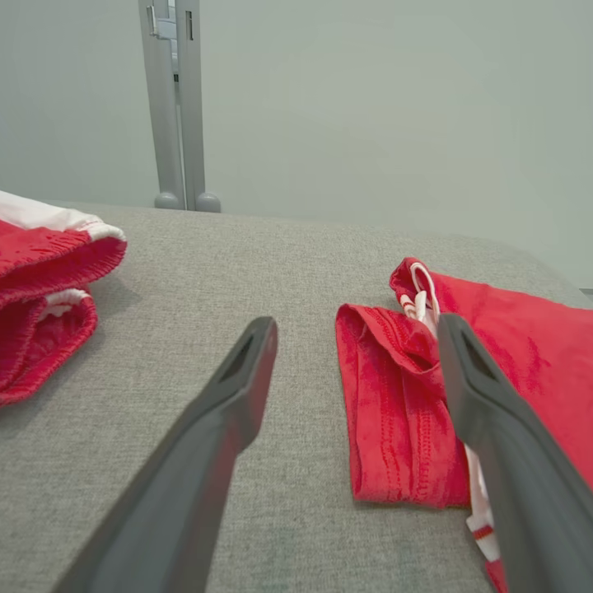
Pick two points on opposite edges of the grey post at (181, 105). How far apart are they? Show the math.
Real size ≈ 6.6 cm
Edges: (149, 108), (202, 104)
Apparent size = √((202 - 149)² + (108 - 104)²) = 53 px
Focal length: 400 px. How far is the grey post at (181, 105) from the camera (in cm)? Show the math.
Distance from the camera = focal length · real size / apparent size = 400 · 6.6 / 53 = 49.8 cm
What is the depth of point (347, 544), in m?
0.156
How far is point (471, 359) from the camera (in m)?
0.091
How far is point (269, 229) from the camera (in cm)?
35.4
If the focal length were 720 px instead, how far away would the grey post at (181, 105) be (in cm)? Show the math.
Distance from the camera = focal length · real size / apparent size = 720 · 6.6 / 53 = 89.7 cm
